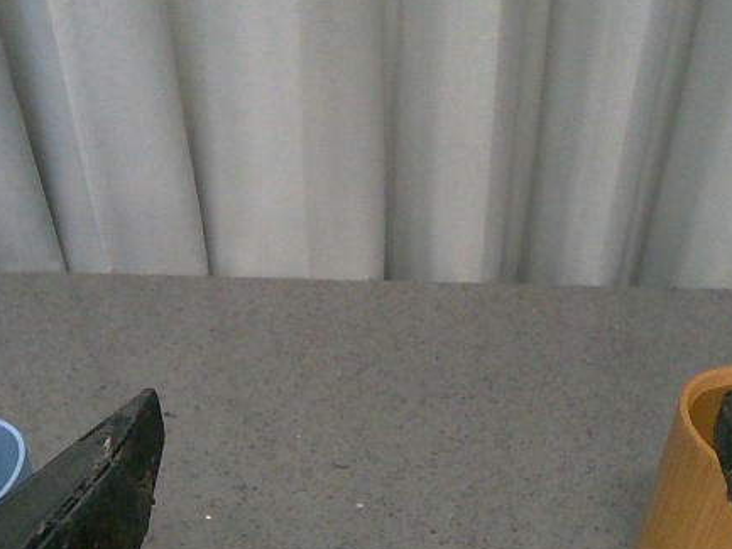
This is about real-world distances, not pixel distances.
d(the point at (191, 201), the point at (661, 169)) - 0.448 metres.
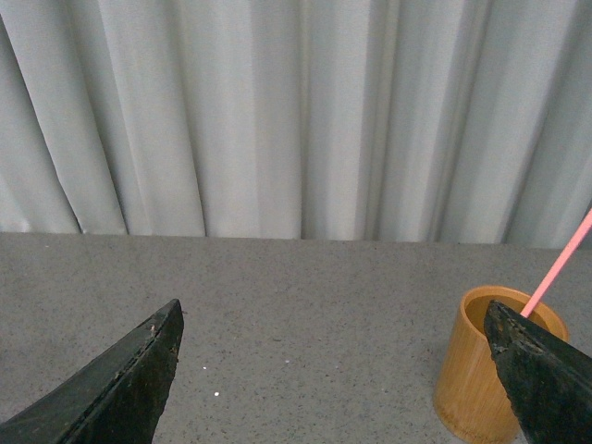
d(the point at (205, 113), the point at (197, 35)) - 0.108 metres.
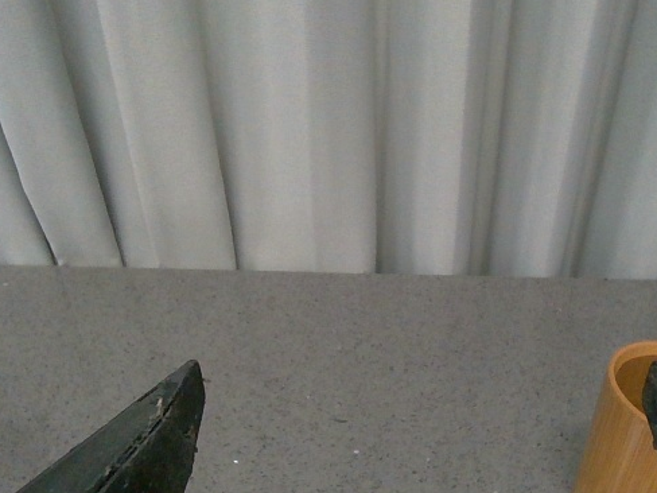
d(the point at (74, 412), the curtain at (341, 86)) - 0.388 metres.
